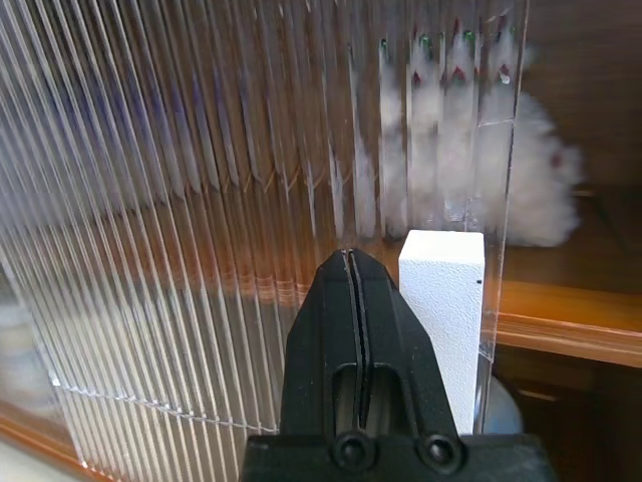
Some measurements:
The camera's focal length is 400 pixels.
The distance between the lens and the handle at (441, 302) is 10.0 centimeters.
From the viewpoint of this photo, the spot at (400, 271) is 11.5 centimeters away.
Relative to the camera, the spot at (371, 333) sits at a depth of 7.3 centimeters.
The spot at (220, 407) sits 22.0 centimeters from the camera.
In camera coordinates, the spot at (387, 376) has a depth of 7.0 centimeters.
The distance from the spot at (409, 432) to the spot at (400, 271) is 5.8 centimeters.
